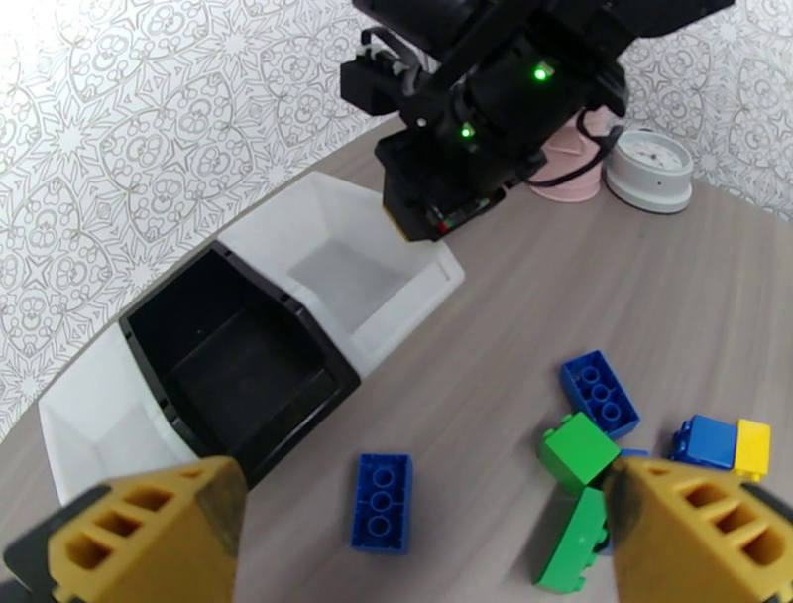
1. Would a coin placed midway between the blue lego at <706, 442> and the green lego at <576, 450> be on the right of the green lego at <576, 450> in the photo?
Yes.
2. With the photo rotated by two full turns, is the blue brick at <381, 522> to the left or right of the green lego at <576, 450>?
Left.
3. If this photo were flipped vertically, top to bottom, would the blue lego at <706, 442> be on the left or right side of the blue brick at <381, 522>?
Right.
